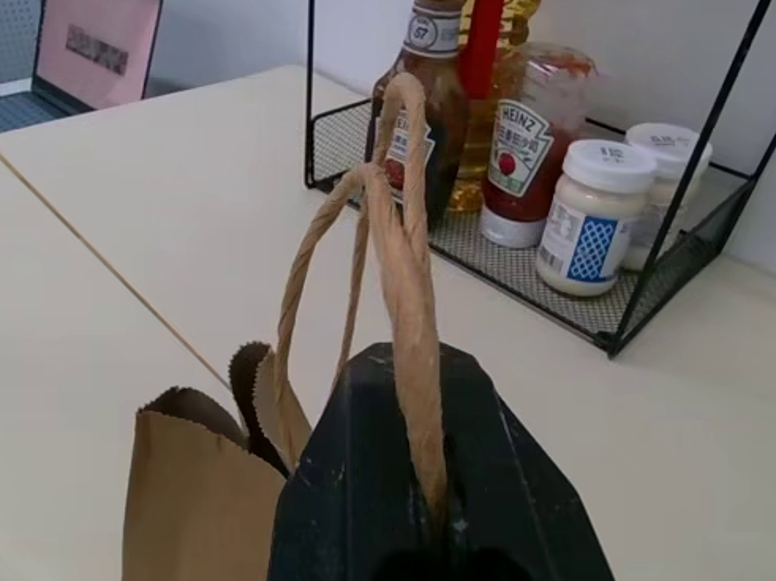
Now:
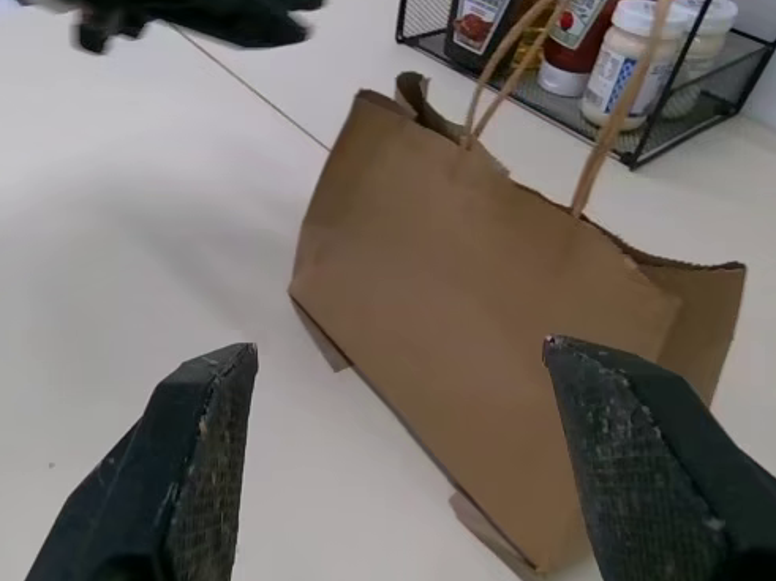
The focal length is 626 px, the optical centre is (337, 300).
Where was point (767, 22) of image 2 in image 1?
[745, 156]
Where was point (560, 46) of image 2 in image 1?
[502, 192]
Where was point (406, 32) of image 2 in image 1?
[317, 174]
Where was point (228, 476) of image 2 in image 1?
on the gripper
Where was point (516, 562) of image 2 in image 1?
out of view
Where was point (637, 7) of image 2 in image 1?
[595, 154]
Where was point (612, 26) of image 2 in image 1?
[564, 175]
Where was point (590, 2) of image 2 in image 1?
[533, 144]
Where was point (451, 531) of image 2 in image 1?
out of view
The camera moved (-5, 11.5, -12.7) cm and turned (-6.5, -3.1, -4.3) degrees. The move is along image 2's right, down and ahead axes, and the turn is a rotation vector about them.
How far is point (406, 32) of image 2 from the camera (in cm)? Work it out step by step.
In image 1: (317, 174)
Lens distortion: small
Without the rotation = (317, 174) rotated by (6.5, 3.1, 4.3) degrees = (363, 98)
Disparity in y = 98 - 32 = 66 px
Pixels from centre = 98 - 300 = -202 px
Depth = (focal length * move down - pixels from centre * move ahead) / disparity = (626 * 11.5 - (-202) * (-12.7)) / 66 = (7199 - 2565.4) / 66 = 4633.6 / 66 = 70.2 cm
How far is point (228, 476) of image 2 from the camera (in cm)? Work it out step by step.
In image 1: it moves with the camera, so can't triangulate
Estimated depth ≈ 8.1 cm
